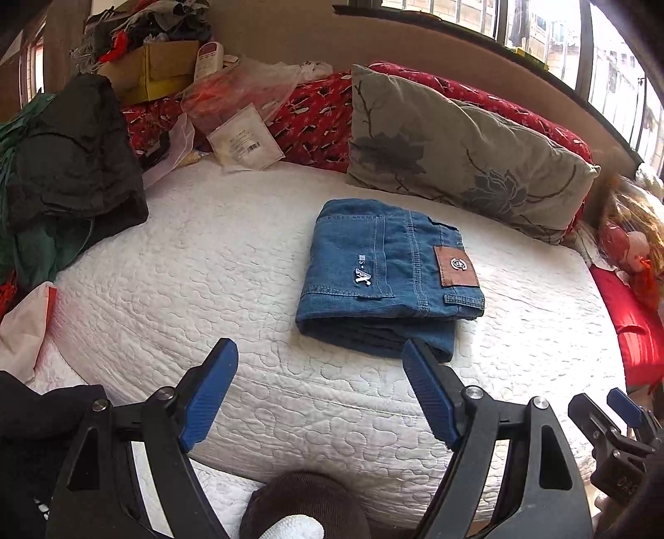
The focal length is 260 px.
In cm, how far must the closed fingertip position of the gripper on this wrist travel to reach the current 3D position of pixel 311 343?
14.1

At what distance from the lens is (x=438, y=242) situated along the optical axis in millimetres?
345

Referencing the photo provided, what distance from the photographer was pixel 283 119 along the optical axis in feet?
1.921

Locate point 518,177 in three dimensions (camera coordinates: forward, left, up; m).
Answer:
(0.418, -0.449, 0.216)

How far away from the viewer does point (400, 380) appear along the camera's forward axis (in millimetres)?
247

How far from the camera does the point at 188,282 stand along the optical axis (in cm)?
30.5

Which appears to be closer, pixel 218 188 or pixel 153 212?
pixel 153 212

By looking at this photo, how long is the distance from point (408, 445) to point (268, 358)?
0.576 feet

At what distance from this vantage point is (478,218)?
1.672 ft

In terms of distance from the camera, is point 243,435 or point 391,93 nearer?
point 243,435

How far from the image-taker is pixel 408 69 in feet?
1.500

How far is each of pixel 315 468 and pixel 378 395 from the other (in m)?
0.107

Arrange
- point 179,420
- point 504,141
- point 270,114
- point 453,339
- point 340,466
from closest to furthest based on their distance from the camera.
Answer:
point 179,420, point 340,466, point 453,339, point 504,141, point 270,114

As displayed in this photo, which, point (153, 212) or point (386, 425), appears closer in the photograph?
point (386, 425)

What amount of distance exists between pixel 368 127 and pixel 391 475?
1.928 feet

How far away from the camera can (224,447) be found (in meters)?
0.217

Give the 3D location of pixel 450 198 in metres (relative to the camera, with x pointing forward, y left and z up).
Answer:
(0.542, -0.313, 0.179)

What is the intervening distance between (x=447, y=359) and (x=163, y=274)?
38.3 centimetres

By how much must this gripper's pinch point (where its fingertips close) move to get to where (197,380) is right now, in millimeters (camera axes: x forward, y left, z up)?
(-52, 44, -4)

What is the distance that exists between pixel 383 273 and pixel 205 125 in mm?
657

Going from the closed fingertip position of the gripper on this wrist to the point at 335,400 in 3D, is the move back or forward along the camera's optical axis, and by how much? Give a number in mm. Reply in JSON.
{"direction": "forward", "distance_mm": 101}

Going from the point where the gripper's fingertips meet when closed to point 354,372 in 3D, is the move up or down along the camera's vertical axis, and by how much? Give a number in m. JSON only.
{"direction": "down", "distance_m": 0.070}

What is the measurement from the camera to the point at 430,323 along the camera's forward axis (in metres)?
0.264

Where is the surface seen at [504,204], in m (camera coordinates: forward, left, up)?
(0.483, -0.441, 0.163)

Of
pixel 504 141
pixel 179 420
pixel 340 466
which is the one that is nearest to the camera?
pixel 179 420

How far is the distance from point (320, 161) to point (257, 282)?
462 mm

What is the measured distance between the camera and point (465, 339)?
0.284m
